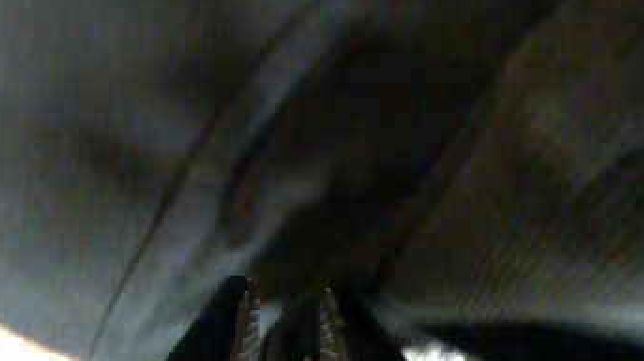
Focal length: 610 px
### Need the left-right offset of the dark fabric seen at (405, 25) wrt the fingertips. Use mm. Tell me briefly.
It comes to 18 mm to the right.

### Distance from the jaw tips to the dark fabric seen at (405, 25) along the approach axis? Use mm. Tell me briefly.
Something like 18 mm.

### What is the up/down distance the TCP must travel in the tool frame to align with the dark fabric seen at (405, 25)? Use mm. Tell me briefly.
Shift 40 mm up to line up.

